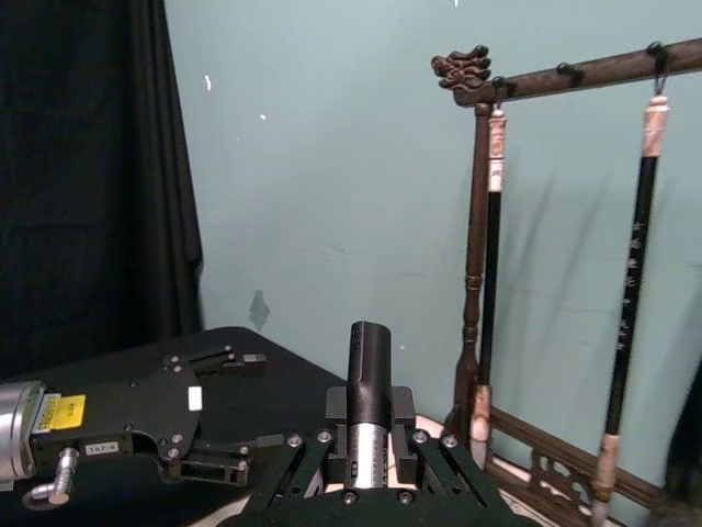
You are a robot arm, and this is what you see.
In camera coordinates, the spot at (x=203, y=120) has a depth of thirty-three inches.
The depth of the spot at (x=427, y=236) exceeds that of the spot at (x=623, y=134) by six inches.
The real-world distance between the spot at (x=202, y=214) and the spot at (x=427, y=236) is approximately twenty-three inches.
The distance from the camera to the spot at (x=272, y=197) comes out to twenty-seven inches.
From where the picture was taken, the spot at (x=516, y=97) is about eleven inches away.
Of the spot at (x=599, y=251) and the spot at (x=202, y=214), the more distant from the viewpoint is the spot at (x=202, y=214).
Measured point to point, the spot at (x=623, y=134) and the spot at (x=516, y=97) are four inches apart.
